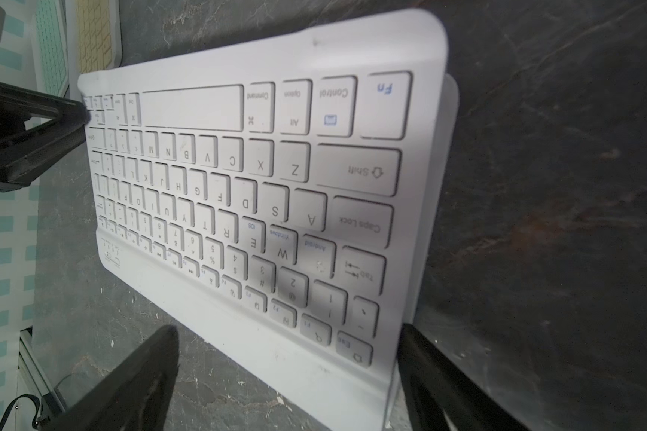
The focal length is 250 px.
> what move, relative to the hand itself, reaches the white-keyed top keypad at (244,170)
Go 0.021 m to the left, 0.047 m up and 0.049 m forward.
